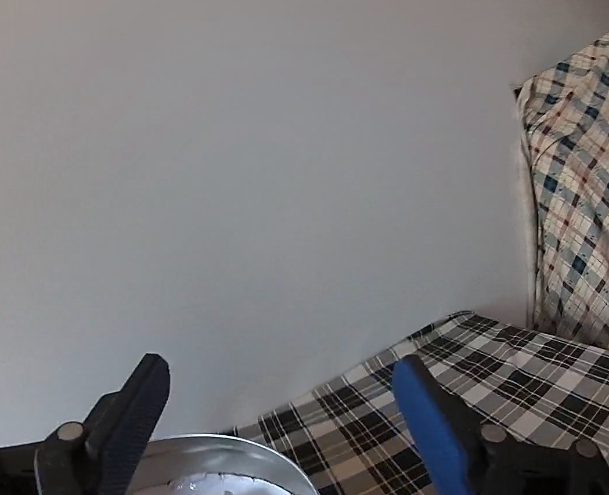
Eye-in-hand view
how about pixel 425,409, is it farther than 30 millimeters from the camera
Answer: Yes
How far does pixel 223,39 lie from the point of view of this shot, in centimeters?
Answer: 34.3 centimeters
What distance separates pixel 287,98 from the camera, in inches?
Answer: 14.5 inches
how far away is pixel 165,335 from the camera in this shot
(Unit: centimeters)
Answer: 34.0 centimeters
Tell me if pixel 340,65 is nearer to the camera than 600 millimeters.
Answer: Yes
